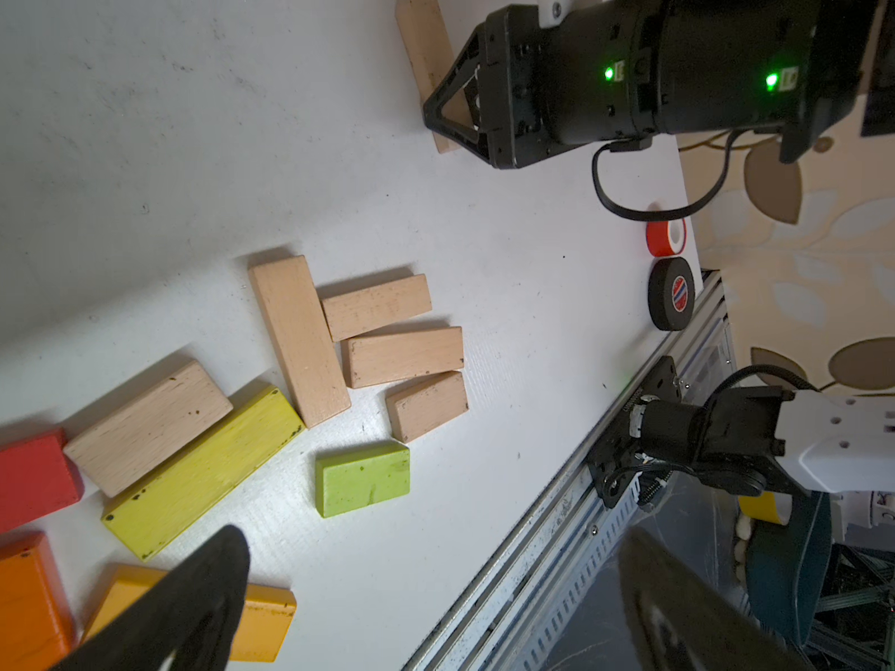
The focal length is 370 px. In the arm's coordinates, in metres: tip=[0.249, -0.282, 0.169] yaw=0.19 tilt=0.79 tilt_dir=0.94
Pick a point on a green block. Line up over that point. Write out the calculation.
Green block: at (363, 478)
Spot straight below the gripper: (284, 440)
Error right in the image ≈ 0.047 m
Error up in the image ≈ -0.028 m
Image right, in the arm's axes = (cos(yaw), sin(yaw)) = (cos(0.19), sin(0.19)) = (0.982, 0.189)
Image up, in the arm's axes = (-sin(yaw), cos(yaw)) = (-0.189, 0.982)
Move = error right × image right + error up × image up = 0.047 × (0.982, 0.189) + (-0.028) × (-0.189, 0.982) = (0.051, -0.019) m
Goal = tip + move = (0.249, -0.282) + (0.051, -0.019) = (0.300, -0.301) m
Distance to move = √(0.051² + (-0.019)²) = 0.054 m
Lined up already (within 0.02 m)? 0.054 ≥ 0.02, so no
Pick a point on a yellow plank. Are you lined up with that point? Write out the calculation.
Yellow plank: at (154, 511)
Spot straight below the gripper: (284, 440)
Error right in the image ≈ -0.057 m
Error up in the image ≈ -0.024 m
Image right, in the arm's axes = (cos(yaw), sin(yaw)) = (cos(0.19), sin(0.19)) = (0.982, 0.189)
Image up, in the arm's axes = (-sin(yaw), cos(yaw)) = (-0.189, 0.982)
Move = error right × image right + error up × image up = -0.057 × (0.982, 0.189) + (-0.024) × (-0.189, 0.982) = (-0.051, -0.034) m
Goal = tip + move = (0.249, -0.282) + (-0.051, -0.034) = (0.198, -0.316) m
Distance to move = √((-0.051)² + (-0.034)²) = 0.061 m
Lined up (within 0.02 m)? 0.061 ≥ 0.02, so no
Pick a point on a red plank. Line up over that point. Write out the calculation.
Red plank: at (19, 476)
Spot straight below the gripper: (284, 440)
Error right in the image ≈ -0.101 m
Error up in the image ≈ 0.000 m
Image right, in the arm's axes = (cos(yaw), sin(yaw)) = (cos(0.19), sin(0.19)) = (0.982, 0.189)
Image up, in the arm's axes = (-sin(yaw), cos(yaw)) = (-0.189, 0.982)
Move = error right × image right + error up × image up = -0.101 × (0.982, 0.189) + 0.000 × (-0.189, 0.982) = (-0.099, -0.019) m
Goal = tip + move = (0.249, -0.282) + (-0.099, -0.019) = (0.150, -0.301) m
Distance to move = √((-0.099)² + (-0.019)²) = 0.101 m
Lined up already (within 0.02 m)? 0.101 ≥ 0.02, so no
